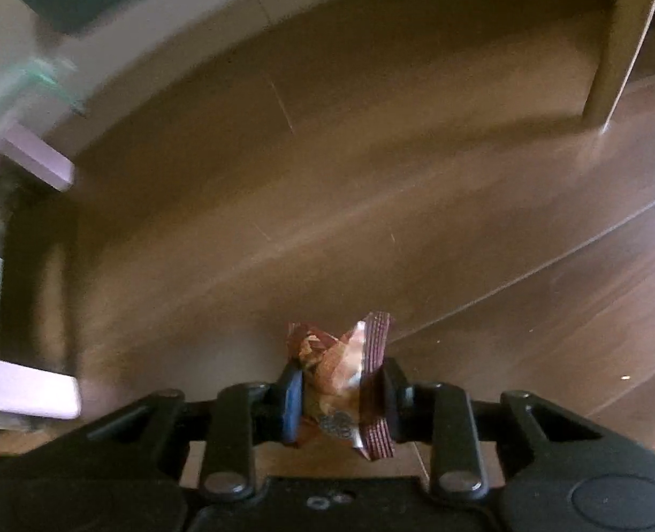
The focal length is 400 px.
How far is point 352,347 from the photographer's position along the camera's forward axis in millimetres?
126

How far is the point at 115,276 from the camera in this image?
50.1cm

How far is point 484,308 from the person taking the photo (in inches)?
13.35

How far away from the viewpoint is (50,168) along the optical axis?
588 millimetres

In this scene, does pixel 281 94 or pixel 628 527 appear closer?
pixel 628 527

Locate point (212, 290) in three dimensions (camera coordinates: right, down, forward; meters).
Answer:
(-0.131, 0.028, 0.438)

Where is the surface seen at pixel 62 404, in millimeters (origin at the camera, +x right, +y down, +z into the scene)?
(-351, 179, 416)

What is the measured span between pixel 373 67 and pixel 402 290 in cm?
31.1

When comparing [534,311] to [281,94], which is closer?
[534,311]

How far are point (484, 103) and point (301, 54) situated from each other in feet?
0.936

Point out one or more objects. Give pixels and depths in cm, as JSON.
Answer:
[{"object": "crumpled brown wrapper", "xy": [340, 371], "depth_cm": 12.5}]

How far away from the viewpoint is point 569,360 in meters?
0.297

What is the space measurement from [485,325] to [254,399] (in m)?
0.287

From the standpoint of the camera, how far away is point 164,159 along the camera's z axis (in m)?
0.551

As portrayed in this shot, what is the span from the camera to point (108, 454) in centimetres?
5.9

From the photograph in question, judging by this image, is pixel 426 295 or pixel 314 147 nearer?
pixel 426 295

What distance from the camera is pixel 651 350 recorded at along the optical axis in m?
0.270

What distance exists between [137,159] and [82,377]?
0.345 m
